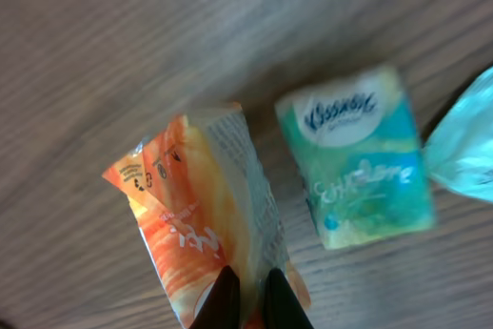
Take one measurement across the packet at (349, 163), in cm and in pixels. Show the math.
Physical size ~ 5.2 cm
Endpoints: (303, 177), (419, 143)
Size in the image = sqrt((419 - 303)**2 + (177 - 143)**2) = 121 px
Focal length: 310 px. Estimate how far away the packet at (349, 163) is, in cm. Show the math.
Distance from the camera = focal length * physical size / size in the image = 310 * 5.2 / 121 = 13.3 cm
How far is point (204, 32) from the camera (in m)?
0.150
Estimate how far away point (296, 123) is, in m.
0.138
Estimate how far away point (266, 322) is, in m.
0.072
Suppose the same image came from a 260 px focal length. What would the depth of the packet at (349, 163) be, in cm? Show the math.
Distance from the camera = focal length * physical size / size in the image = 260 * 5.2 / 121 = 11.2 cm
